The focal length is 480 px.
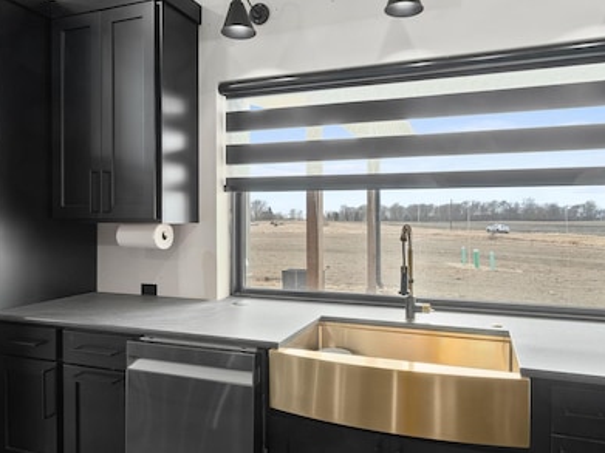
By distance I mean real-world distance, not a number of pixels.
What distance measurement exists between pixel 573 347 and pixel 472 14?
1.60 meters

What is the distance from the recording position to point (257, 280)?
9.84ft

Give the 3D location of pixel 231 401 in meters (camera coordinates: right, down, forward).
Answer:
(-0.29, 0.71, 1.93)

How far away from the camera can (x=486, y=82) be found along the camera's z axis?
93.7 inches

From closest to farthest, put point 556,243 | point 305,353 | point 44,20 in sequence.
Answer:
1. point 305,353
2. point 556,243
3. point 44,20

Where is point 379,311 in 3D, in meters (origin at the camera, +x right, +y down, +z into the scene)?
(0.41, 0.45, 2.50)

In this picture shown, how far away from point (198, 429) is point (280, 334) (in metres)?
0.51

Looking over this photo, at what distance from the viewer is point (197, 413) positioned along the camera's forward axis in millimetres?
1987

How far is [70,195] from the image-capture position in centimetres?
278

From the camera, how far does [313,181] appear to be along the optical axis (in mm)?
2718

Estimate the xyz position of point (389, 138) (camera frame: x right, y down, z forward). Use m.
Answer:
(0.46, -0.47, 2.53)

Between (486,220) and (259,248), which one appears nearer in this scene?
(486,220)

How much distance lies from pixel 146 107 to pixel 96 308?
114 cm

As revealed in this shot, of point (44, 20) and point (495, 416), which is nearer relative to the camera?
point (495, 416)

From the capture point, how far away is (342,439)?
1.81 m

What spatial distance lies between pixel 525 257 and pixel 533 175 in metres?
0.43

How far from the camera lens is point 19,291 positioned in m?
2.66

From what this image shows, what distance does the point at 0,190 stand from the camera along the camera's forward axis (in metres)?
2.54

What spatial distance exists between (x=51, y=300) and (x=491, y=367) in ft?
8.07

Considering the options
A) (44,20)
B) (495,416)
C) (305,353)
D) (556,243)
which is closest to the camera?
(495,416)

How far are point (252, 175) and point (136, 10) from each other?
42.6 inches

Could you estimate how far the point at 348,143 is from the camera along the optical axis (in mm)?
2618

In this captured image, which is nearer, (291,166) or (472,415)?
(472,415)
